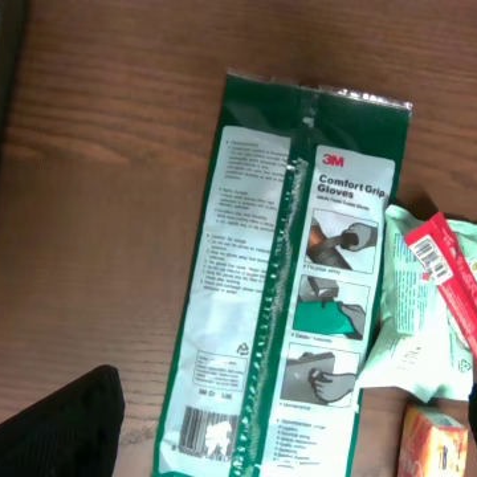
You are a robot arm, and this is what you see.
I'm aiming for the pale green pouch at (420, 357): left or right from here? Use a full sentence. Relative to my fingers, the pale green pouch at (420, 357) is on my right.
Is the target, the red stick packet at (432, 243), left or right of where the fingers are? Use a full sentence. The lateral correction needed for the red stick packet at (432, 243) is to the right.
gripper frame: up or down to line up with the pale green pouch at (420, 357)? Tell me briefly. It's down in the gripper's frame.
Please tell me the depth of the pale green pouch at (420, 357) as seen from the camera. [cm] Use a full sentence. In camera coordinates, the pale green pouch at (420, 357) has a depth of 28.5 cm.
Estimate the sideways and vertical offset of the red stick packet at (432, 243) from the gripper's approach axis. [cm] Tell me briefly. Shift 9.2 cm right and 5.5 cm down.
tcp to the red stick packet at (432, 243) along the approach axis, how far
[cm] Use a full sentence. The red stick packet at (432, 243) lies ahead of the gripper tips, along the gripper axis, by 18.4 cm.
